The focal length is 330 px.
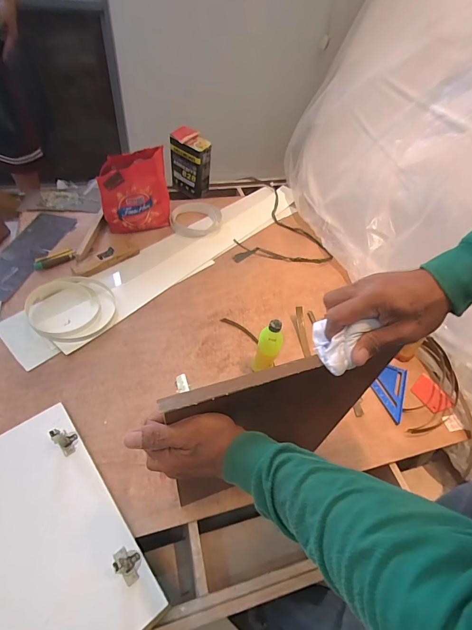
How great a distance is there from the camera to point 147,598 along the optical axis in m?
0.61

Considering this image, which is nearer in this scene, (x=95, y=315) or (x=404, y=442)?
(x=404, y=442)

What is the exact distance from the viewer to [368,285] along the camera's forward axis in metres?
0.38

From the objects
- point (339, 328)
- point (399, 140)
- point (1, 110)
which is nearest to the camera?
point (339, 328)

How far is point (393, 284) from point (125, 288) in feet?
3.19

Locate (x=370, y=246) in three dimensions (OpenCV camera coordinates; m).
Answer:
(0.480, -0.245, 1.188)

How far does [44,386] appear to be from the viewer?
0.88m

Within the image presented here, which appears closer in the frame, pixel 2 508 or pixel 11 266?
pixel 2 508

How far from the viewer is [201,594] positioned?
25.86 inches

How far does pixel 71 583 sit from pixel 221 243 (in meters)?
1.11

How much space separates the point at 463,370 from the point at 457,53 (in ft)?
2.93

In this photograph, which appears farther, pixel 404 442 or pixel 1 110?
pixel 1 110

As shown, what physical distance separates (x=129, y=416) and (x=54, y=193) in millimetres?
1085

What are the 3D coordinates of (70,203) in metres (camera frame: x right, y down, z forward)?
(-0.690, -0.465, 1.386)

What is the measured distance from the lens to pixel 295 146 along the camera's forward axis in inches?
57.19

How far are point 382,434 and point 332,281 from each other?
0.58 m

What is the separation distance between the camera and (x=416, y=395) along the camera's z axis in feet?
3.11

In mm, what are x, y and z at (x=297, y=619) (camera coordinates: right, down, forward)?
(125, 613, 671)

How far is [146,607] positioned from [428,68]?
59.66 inches

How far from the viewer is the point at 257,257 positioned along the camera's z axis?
129.5 centimetres

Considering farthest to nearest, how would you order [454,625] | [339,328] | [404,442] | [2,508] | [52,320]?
[52,320] > [404,442] > [2,508] > [339,328] > [454,625]

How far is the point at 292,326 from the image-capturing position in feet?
3.56

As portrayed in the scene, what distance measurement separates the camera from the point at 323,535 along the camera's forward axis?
0.26 m
